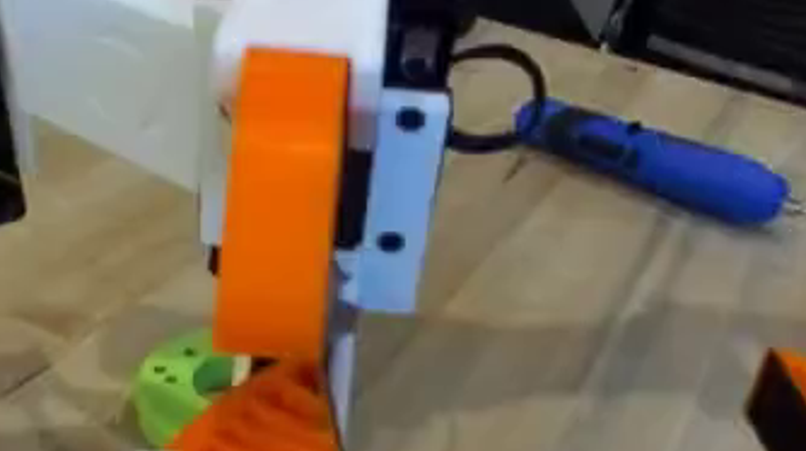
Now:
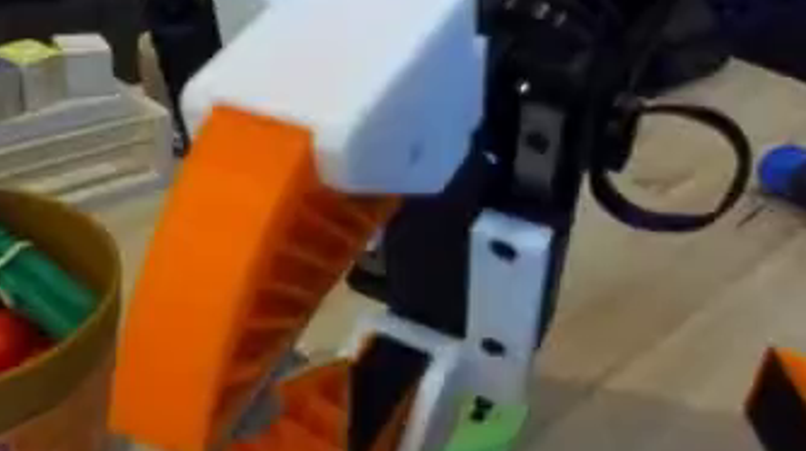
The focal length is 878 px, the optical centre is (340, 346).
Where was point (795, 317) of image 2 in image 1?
[565, 259]
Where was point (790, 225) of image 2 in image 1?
[549, 174]
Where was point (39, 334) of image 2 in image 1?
out of view
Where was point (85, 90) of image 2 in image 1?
out of view
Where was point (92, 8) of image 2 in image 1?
out of view
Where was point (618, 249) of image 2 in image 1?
hidden
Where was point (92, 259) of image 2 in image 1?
out of view
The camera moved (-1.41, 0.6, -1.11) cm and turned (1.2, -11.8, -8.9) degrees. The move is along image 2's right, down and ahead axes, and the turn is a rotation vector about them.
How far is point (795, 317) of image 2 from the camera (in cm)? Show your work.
Match in image 1: (565, 259)
Lens distortion: small
Corrected for the turn = (565, 259) rotated by (-1.2, 11.8, 8.9) degrees = (781, 325)
Shift in x = 781 - 795 = -14 px
Pixels from centre = 781 - 340 = 441 px
Depth = (focal length * move right - pixels from centre * move ahead) / shift = (878 * (-1.41) - 441 * (-1.11)) / (-14) = (-1237.98 - (-489.51)) / (-14) = -748.47 / (-14) = 53.5 cm
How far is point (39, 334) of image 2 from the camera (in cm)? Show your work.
Match in image 1: out of view, so can't triangulate
Estimated depth ~ 34.9 cm
